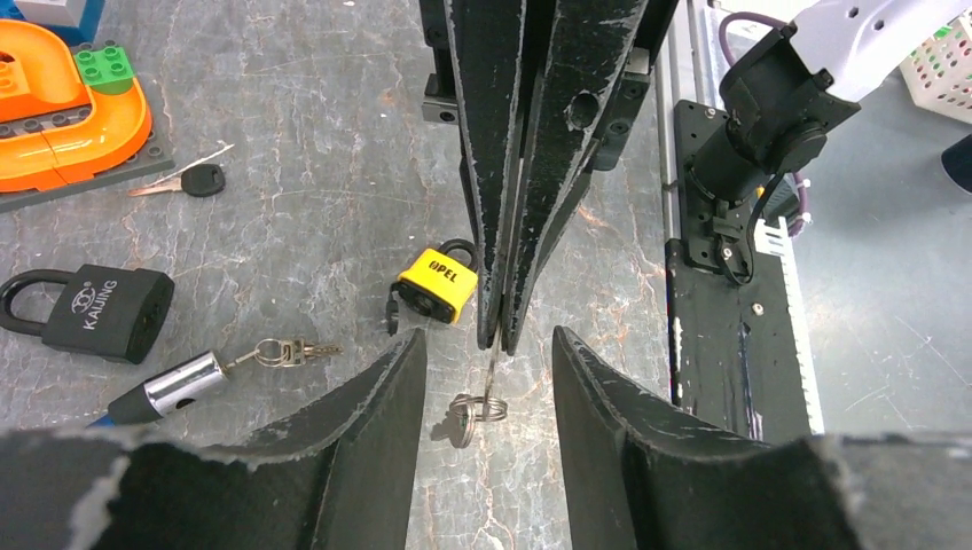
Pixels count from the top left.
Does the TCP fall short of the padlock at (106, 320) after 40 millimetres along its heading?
Yes.
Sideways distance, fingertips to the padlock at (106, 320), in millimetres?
223 left
